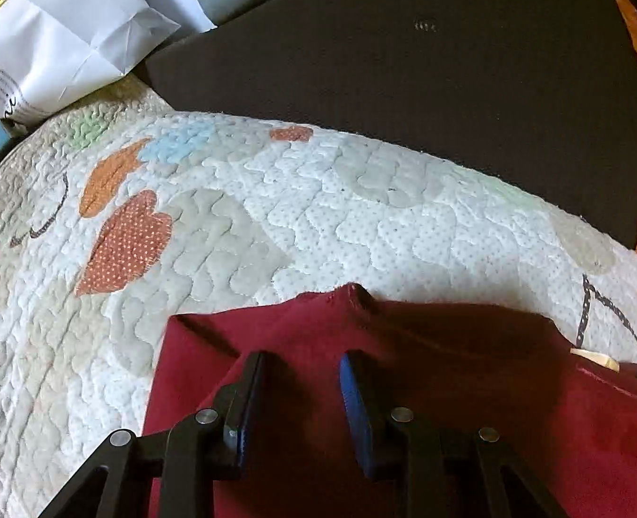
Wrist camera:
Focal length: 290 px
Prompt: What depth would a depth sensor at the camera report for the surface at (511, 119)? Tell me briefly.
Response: Approximately 17.3 cm.

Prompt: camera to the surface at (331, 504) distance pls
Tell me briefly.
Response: Somewhere near 7.8 cm.

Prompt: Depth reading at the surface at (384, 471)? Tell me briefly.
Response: Estimated at 6.0 cm.

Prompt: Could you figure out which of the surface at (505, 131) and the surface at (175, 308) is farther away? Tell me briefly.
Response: It's the surface at (505, 131).

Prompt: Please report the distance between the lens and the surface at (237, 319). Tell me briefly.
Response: 13.6 cm from the camera.

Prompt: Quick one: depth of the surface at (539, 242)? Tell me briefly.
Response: Approximately 15.1 cm.

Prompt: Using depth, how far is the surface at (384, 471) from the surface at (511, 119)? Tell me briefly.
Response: Somewhere around 24.3 cm.

